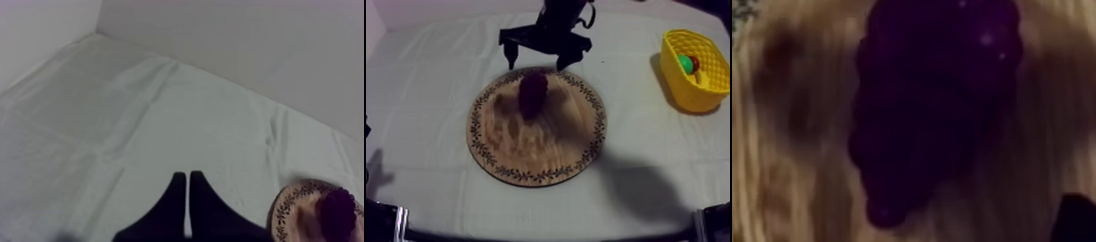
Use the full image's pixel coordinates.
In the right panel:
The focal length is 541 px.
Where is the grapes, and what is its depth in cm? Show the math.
Pixel: (936, 93)
Edges: (857, 73), (1014, 88)
Size in pixels = sqrt((1014 - 857)**2 + (88 - 73)**2) = 158 px
Actual size ~ 6.3 cm
Distance from the camera = focal length * actual size / size in pixels = 541 * 6.3 / 158 = 21.6 cm
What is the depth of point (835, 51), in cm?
25.4
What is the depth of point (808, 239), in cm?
27.2
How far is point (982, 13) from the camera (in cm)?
19.3
